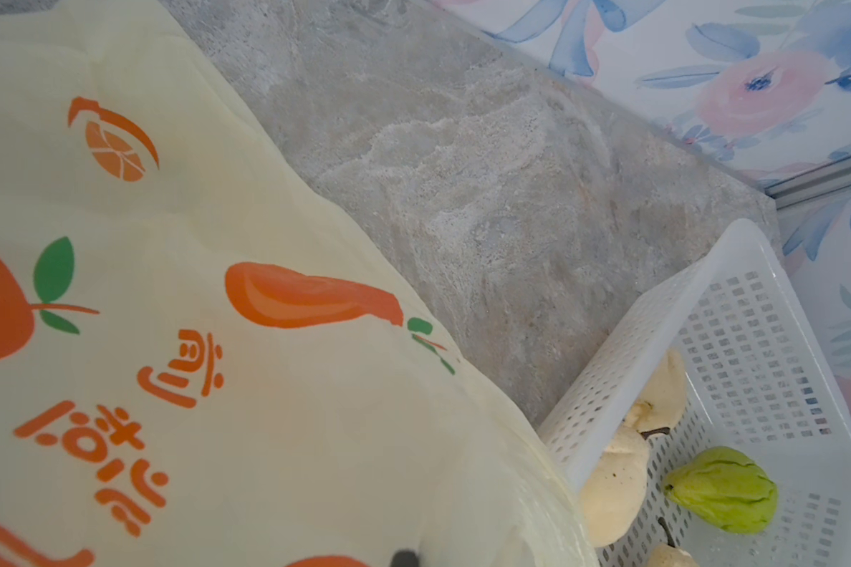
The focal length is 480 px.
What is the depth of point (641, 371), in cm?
29.2
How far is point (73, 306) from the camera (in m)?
0.212
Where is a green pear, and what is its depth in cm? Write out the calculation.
Position in the image: (724, 490)
Edge pixels: (705, 520), (744, 455)
Size in the image = √((744 - 705)² + (520 - 455)²) = 76 px
Physical size ≈ 6.3 cm
Distance from the camera = focal length × physical size / size in the image = 480 × 6.3 / 76 = 39.8 cm
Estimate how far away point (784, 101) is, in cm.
52.3
